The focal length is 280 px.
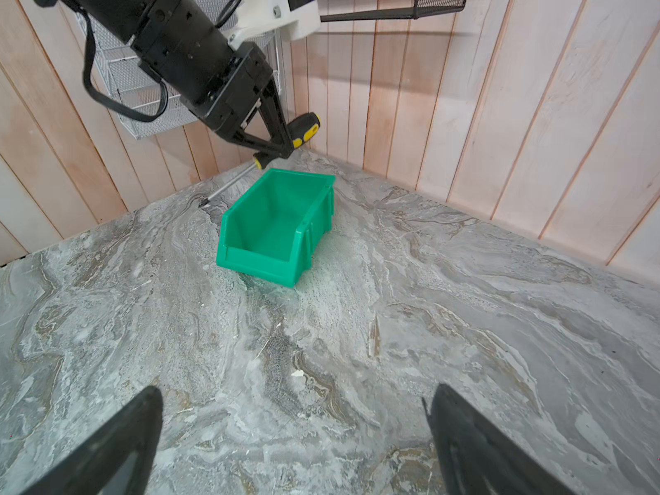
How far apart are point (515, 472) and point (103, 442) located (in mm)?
96

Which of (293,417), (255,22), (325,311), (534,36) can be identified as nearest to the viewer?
(255,22)

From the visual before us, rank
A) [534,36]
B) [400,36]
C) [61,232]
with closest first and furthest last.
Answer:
[534,36], [400,36], [61,232]

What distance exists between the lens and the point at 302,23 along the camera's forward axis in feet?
0.766

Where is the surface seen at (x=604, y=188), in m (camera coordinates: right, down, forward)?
(0.344, -0.071, 0.399)

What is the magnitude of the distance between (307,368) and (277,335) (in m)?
0.053

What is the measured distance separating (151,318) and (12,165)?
42.8cm

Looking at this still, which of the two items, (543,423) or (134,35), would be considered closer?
(134,35)

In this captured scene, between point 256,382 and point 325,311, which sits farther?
point 325,311

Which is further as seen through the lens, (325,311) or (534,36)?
(534,36)

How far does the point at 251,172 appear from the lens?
63.2 cm

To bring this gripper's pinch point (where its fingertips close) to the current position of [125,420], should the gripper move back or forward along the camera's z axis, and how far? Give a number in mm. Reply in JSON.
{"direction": "back", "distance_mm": 26}

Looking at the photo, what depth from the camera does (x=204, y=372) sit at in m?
0.288

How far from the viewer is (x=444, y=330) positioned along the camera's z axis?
0.330m

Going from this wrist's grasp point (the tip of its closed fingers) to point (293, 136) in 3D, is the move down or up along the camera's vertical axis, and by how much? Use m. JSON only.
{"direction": "up", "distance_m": 0.157}

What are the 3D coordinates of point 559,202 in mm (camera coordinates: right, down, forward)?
(321, -61, 436)

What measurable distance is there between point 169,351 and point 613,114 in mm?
581

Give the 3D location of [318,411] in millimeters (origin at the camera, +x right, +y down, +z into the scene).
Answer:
(-13, 145, 265)

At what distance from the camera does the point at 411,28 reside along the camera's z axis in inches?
18.32

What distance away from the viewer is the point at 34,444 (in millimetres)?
234

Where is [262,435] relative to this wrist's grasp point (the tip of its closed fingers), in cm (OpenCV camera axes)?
(-5.0, 11.2, 15.4)

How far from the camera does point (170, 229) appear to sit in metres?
0.475

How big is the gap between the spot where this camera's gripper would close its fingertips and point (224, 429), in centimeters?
21.0

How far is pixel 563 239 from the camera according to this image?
452 millimetres

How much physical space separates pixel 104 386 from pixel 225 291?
0.529 feet

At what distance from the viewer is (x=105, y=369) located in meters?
0.287

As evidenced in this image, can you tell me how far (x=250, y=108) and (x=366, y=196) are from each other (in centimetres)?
34.9
